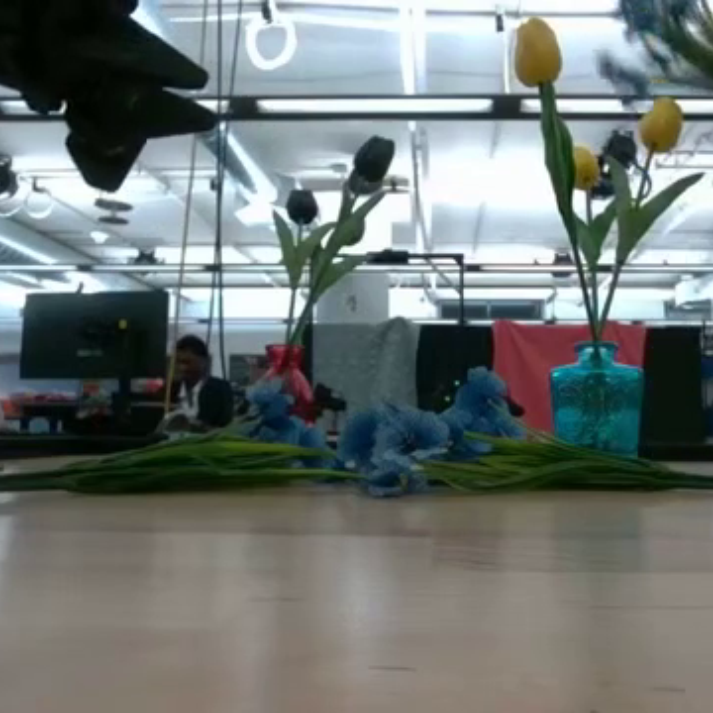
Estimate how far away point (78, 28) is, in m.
0.343
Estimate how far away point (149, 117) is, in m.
0.390
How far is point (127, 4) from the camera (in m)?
0.418
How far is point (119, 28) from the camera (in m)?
0.350
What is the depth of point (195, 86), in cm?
35.8
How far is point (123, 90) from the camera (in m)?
0.398
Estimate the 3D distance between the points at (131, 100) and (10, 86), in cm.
6.3
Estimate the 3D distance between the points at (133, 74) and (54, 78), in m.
0.059
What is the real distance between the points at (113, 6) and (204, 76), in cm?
5.6
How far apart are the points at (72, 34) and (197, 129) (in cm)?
7.7
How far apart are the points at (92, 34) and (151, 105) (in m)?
0.052
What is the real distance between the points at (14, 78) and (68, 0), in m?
0.063
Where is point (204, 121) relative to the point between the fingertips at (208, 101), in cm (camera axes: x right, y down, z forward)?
-0.7, 0.7, 1.3
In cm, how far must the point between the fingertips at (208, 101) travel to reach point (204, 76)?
1.9
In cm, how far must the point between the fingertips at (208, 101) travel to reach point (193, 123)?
2.0
